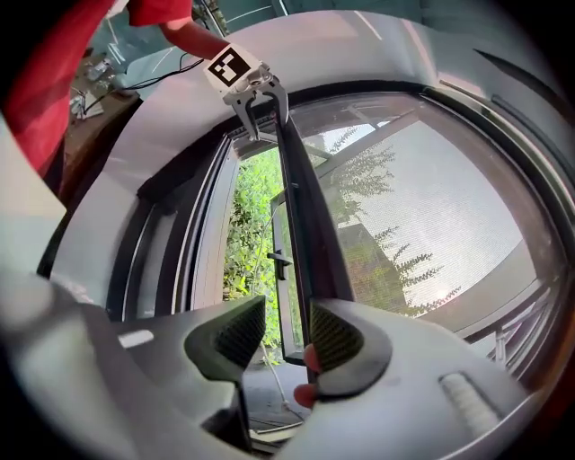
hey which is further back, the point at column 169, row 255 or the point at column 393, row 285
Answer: The point at column 393, row 285.
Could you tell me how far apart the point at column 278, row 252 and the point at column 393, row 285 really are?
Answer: 39.7 cm.
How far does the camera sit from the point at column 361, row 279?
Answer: 34.7 cm.
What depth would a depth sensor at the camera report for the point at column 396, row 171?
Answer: 35.3 cm.
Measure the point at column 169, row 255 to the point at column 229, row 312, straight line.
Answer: 20.8 cm.
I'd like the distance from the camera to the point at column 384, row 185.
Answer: 37.5 cm.
